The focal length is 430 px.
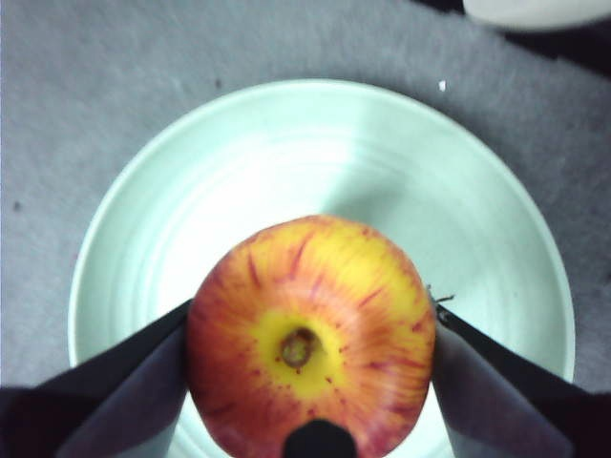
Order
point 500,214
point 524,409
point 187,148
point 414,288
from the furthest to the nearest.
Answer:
point 187,148 → point 500,214 → point 414,288 → point 524,409

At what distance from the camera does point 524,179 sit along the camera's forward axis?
0.187m

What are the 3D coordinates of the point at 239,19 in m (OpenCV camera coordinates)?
(-0.036, -0.102, 0.213)

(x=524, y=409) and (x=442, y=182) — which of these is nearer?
(x=524, y=409)

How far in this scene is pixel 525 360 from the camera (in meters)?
0.096

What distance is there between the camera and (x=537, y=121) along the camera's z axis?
18.7 centimetres

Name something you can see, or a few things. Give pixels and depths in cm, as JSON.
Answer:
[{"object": "stem", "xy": [297, 349], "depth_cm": 10.3}]

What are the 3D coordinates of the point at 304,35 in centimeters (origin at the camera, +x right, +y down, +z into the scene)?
(-0.4, -9.2, 20.7)

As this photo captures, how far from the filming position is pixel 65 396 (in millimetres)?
69

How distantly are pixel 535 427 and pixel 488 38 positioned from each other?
0.558ft

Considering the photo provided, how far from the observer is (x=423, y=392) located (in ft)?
0.345

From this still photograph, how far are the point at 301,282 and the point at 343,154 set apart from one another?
10.4 centimetres

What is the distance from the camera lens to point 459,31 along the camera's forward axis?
0.195m

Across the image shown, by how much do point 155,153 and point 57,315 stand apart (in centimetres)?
10.2

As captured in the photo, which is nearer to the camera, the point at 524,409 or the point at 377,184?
the point at 524,409

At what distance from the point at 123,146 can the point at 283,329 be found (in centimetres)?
15.9

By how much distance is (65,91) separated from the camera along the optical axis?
0.738 feet

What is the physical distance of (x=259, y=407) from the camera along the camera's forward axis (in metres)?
0.100
